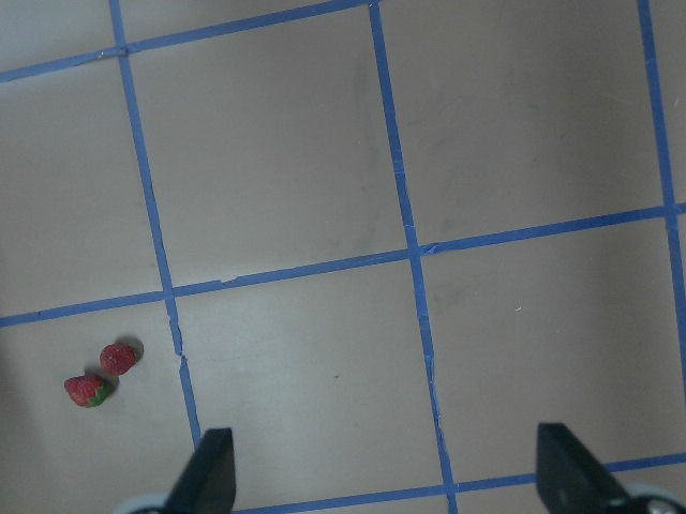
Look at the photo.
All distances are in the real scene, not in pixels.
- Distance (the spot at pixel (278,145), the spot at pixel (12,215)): 0.279m
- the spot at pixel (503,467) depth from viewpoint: 0.482m
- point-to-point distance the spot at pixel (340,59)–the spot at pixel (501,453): 0.406m
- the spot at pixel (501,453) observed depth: 0.481m
